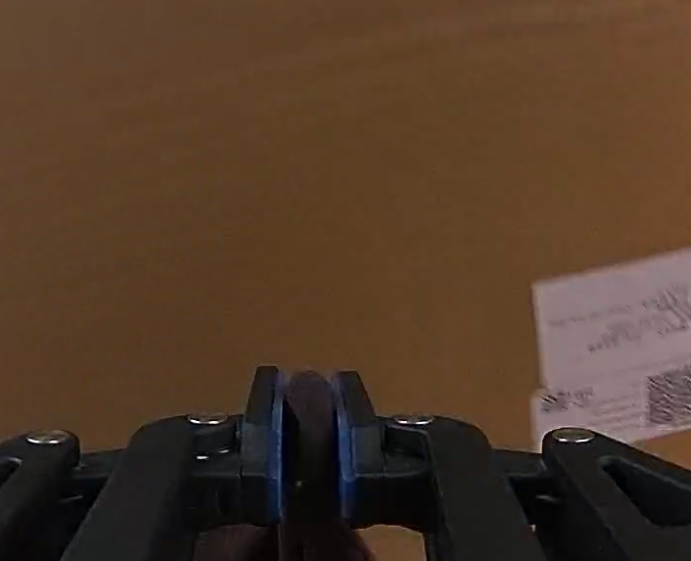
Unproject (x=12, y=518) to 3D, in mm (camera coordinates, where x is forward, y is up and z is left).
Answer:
(70, -26, 36)

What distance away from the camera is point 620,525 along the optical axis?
71mm

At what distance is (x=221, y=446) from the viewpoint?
3.80 inches

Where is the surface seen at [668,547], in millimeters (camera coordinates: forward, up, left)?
(66, -28, -33)

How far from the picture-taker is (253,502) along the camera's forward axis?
0.09m

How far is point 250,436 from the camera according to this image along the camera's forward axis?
98 mm

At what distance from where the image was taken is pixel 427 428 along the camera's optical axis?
0.10 m

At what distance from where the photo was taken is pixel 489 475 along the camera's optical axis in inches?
3.26

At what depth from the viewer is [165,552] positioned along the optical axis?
68 mm

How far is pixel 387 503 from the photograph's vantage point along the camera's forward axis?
94 millimetres

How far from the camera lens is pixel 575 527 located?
3.05 inches
